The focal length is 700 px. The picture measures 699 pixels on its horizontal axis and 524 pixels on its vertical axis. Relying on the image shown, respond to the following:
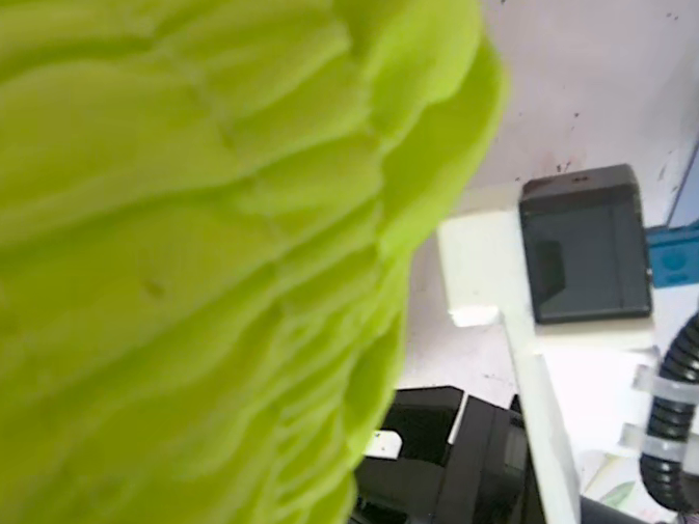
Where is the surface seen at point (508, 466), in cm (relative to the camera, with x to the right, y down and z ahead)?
(4.1, 5.4, 21.0)

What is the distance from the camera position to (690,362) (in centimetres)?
20.5

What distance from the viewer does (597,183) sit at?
178mm

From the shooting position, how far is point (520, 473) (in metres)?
0.209

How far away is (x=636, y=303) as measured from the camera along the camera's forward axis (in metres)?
0.178

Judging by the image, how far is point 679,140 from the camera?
379mm

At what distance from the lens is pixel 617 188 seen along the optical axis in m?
0.174

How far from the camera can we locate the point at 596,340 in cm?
18.2

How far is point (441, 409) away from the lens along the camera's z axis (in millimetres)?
240

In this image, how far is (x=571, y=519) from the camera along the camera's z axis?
0.625 feet
